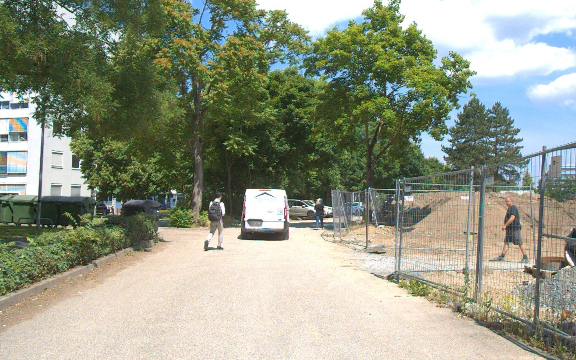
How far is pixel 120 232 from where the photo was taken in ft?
48.1

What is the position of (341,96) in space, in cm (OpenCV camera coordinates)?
(291, -435, 3073)

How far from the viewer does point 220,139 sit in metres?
33.6

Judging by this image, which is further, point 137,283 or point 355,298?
point 137,283

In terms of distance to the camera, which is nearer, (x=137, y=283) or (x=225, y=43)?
(x=137, y=283)

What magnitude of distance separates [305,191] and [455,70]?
3280 centimetres

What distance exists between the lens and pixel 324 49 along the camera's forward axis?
93.6ft

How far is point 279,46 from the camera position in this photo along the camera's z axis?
31448 mm

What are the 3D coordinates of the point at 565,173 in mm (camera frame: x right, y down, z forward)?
(2870, -62, 5729)

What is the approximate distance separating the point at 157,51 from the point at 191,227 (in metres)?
8.55

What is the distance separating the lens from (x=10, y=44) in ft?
30.6

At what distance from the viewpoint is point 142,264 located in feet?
43.6

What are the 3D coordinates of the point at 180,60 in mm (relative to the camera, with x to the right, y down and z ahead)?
(-4919, -5224, 25955)

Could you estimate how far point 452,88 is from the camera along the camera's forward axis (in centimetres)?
2847

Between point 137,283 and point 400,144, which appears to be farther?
point 400,144

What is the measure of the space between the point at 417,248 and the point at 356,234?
7.58 m

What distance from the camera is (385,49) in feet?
96.0

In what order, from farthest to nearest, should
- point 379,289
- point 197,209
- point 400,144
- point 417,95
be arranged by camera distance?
1. point 400,144
2. point 197,209
3. point 417,95
4. point 379,289

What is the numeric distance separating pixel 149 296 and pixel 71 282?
1874 millimetres

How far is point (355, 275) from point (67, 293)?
19.3 feet

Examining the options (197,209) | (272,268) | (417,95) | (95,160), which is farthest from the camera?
(95,160)

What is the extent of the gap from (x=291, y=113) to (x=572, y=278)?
30586mm

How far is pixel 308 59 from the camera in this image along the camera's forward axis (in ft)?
102
